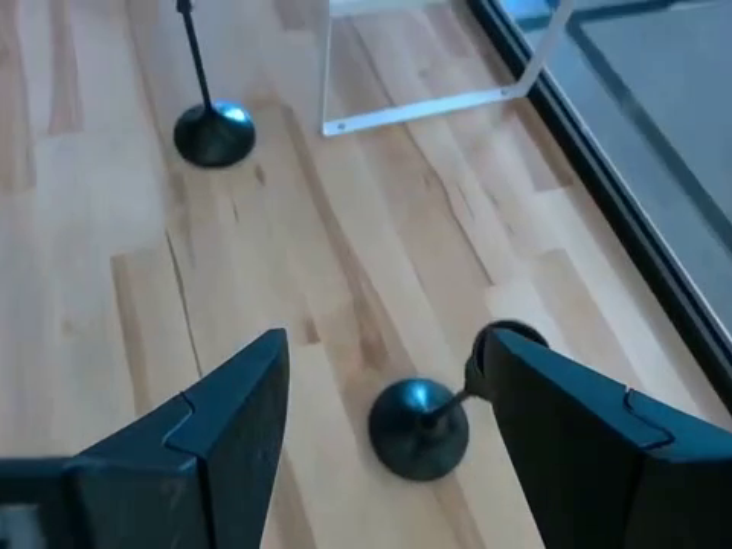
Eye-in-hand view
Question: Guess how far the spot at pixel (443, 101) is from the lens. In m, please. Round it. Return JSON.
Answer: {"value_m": 0.48}

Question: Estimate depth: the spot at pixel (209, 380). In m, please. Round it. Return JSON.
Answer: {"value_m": 0.08}

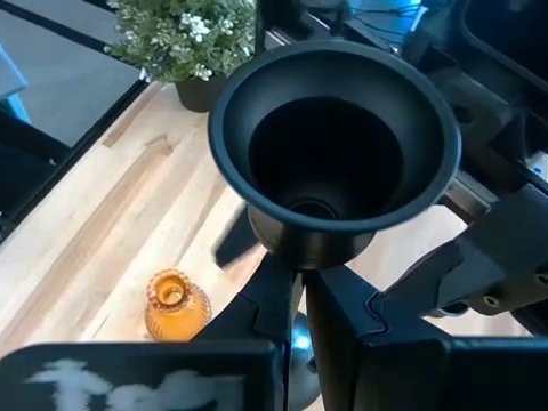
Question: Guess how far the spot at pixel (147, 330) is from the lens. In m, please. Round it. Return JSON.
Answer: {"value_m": 0.39}

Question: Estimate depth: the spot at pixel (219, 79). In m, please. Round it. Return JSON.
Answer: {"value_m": 0.49}

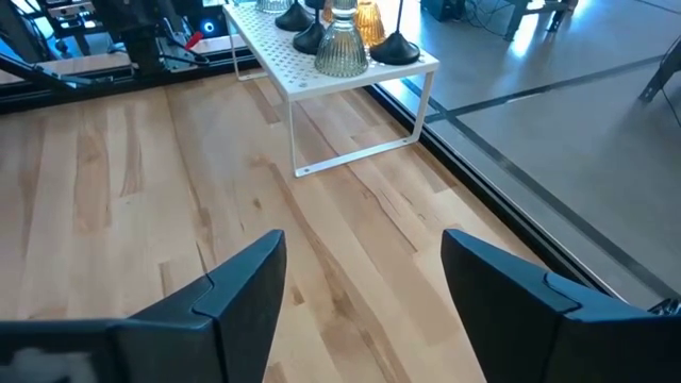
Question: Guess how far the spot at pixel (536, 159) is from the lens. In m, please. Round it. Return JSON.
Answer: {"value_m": 1.88}

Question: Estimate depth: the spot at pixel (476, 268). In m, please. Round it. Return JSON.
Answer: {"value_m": 0.09}

